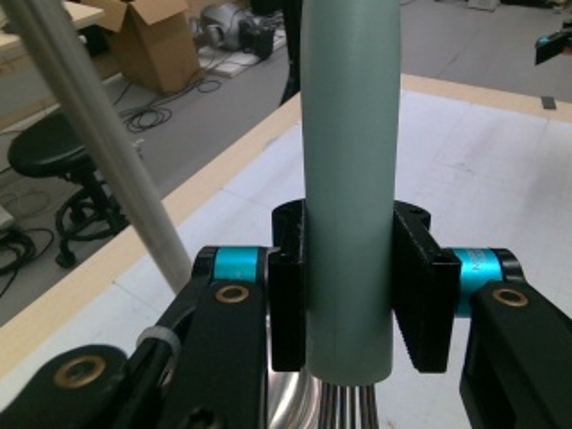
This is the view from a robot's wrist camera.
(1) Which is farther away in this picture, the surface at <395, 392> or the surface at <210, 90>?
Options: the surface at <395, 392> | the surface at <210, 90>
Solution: the surface at <210, 90>
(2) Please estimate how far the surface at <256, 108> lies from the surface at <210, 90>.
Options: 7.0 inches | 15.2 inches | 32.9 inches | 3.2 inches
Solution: 15.2 inches
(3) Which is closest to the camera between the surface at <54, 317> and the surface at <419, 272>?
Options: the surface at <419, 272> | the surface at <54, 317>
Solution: the surface at <419, 272>
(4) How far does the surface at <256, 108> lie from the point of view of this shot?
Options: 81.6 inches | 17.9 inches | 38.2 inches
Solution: 81.6 inches
